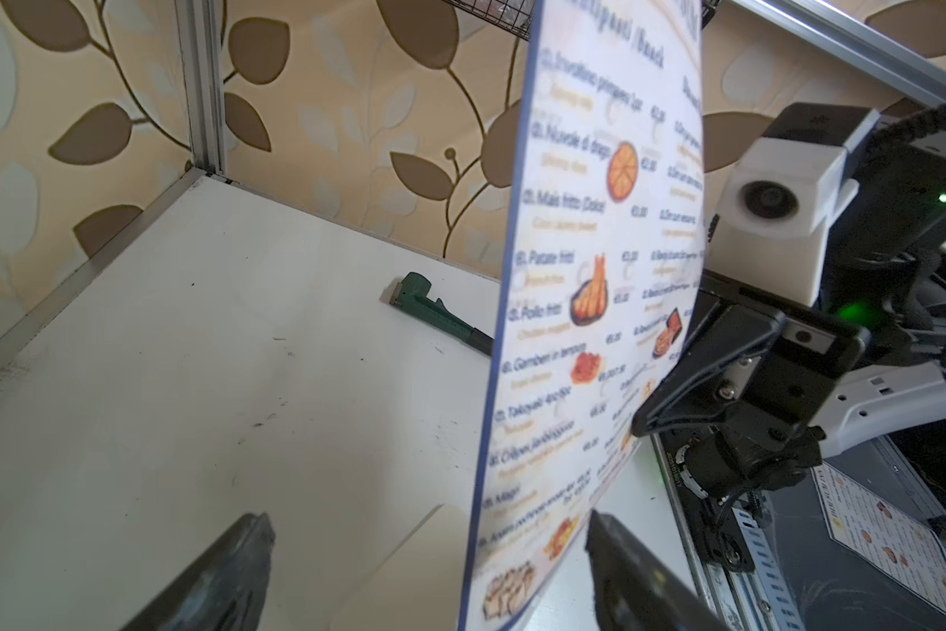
(1) How much more must the gripper move forward for its fingers to be level with the navy-bordered Dim Sum Inn menu, in meters? A rough figure will do.
Solution: approximately 0.03 m
(2) Is the navy-bordered Dim Sum Inn menu to your left, gripper-wise? Answer yes or no.
Solution: no
